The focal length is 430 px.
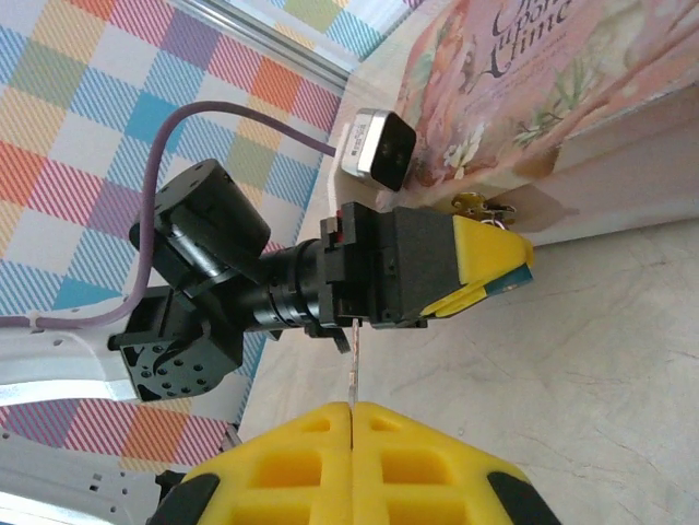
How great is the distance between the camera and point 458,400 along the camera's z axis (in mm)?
304

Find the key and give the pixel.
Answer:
[353, 369]

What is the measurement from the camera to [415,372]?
1.175 ft

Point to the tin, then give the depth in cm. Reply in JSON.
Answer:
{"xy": [547, 88], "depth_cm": 18.3}

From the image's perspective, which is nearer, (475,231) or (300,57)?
(475,231)

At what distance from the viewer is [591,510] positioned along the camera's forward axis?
203 millimetres

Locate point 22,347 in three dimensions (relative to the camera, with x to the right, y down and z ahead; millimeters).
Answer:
(-214, 55, 282)

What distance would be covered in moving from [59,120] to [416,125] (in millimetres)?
666

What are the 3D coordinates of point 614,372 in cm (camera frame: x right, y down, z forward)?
(13.7, 5.5, 21.5)

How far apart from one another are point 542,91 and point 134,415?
77.5 centimetres

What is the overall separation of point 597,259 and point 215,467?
24.6cm

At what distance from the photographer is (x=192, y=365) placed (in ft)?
0.931

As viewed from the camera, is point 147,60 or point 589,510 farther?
point 147,60

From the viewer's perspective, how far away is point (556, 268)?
0.269m

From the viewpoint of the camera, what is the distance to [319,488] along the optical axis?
0.061 m

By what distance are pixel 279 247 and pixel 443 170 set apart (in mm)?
640

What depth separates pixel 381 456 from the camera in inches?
2.76

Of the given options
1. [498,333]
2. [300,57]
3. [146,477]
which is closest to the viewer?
[498,333]

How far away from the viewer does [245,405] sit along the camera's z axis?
2.647ft
